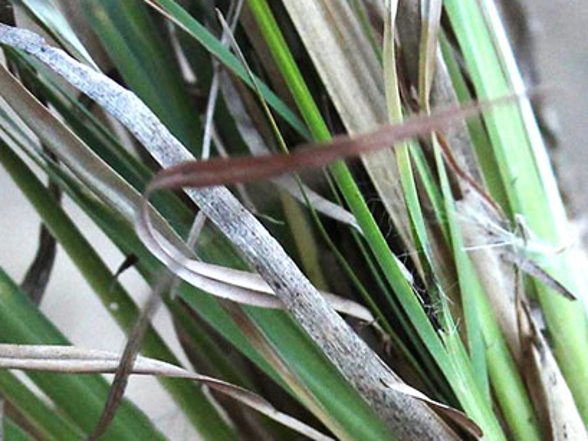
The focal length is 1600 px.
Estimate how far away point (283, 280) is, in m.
0.319
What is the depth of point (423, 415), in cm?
34.5
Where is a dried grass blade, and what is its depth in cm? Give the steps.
Location: (314, 154)
Endpoints: (150, 184), (516, 98)
Span in the image = sqrt((516 - 150)^2 + (184 - 98)^2) = 376 px
Physical span ≈ 5.8 cm
Depth = focal length * physical span / span in the image = 1600 * 5.8 / 376 = 24.7 cm
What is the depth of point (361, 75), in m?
0.358
